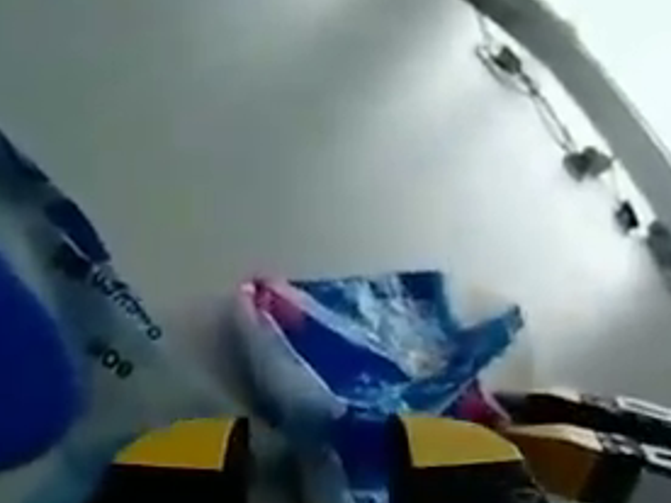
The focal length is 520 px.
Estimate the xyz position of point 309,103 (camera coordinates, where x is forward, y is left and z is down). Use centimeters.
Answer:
(30.7, 1.5, -9.1)

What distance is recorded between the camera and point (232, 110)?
25.0cm

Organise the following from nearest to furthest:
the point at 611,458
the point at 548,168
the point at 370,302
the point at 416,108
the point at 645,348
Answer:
the point at 611,458 → the point at 370,302 → the point at 416,108 → the point at 645,348 → the point at 548,168

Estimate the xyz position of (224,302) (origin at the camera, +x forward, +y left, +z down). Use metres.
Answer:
(0.181, 0.039, 0.019)

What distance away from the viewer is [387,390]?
6.92 inches

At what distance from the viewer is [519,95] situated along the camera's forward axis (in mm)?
810

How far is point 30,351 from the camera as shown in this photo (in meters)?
0.11

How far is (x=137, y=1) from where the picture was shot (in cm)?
25.1

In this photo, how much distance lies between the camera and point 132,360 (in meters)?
0.13

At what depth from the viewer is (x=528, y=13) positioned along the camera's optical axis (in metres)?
2.03

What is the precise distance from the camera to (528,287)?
1.205ft

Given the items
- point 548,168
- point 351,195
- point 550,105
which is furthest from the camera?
point 550,105

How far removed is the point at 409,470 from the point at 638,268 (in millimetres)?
770

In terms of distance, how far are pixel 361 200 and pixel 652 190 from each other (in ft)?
6.26

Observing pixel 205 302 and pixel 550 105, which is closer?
pixel 205 302

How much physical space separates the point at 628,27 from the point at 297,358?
2300 millimetres

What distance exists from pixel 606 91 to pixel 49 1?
2124 mm

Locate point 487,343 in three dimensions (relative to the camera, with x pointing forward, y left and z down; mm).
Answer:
(209, -64, 39)

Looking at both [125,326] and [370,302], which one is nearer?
[125,326]

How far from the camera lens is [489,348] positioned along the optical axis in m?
0.21

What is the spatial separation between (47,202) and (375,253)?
0.16 meters

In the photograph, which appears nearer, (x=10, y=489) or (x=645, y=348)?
(x=10, y=489)

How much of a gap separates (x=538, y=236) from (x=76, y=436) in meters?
0.42
